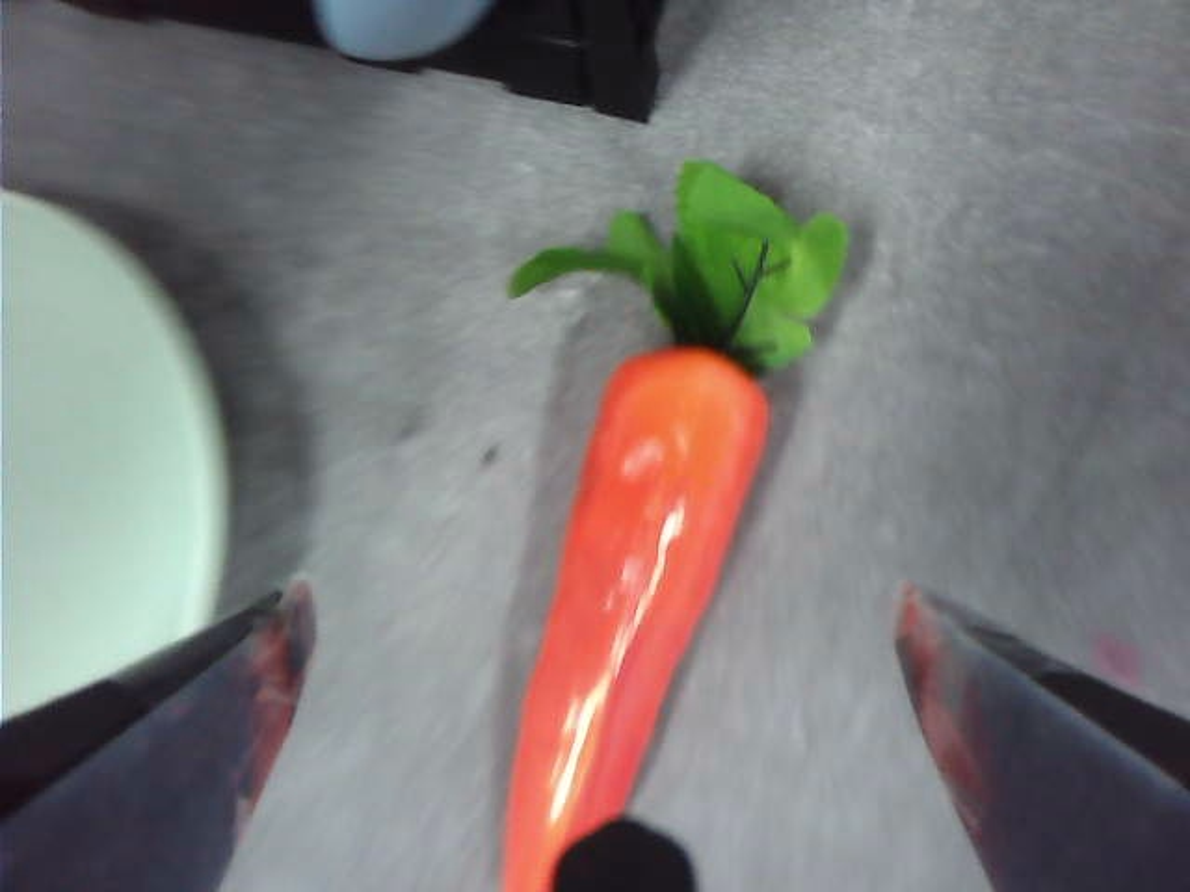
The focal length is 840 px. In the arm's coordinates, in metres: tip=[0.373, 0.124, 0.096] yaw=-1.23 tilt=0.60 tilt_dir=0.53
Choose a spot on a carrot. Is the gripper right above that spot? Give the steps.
Carrot: at (642, 560)
Spot straight below the gripper: (636, 611)
Error right in the picture ≈ 0.002 m
Error up in the picture ≈ 0.011 m
Picture right, in the arm's axes = (cos(yaw), sin(yaw)) = (cos(-1.23), sin(-1.23)) = (0.334, -0.942)
Picture up, in the arm's axes = (-sin(yaw), cos(yaw)) = (0.942, 0.334)
Move = error right · picture right + error up · picture up = 0.002 · (0.334, -0.942) + 0.011 · (0.942, 0.334) = (0.011, 0.002) m
Target = tip + move = (0.373, 0.124) + (0.011, 0.002) = (0.384, 0.126) m
Distance to move = √(0.011² + 0.002²) = 0.011 m
Lined up (within 0.02 m)? 0.011 < 0.02, so yes
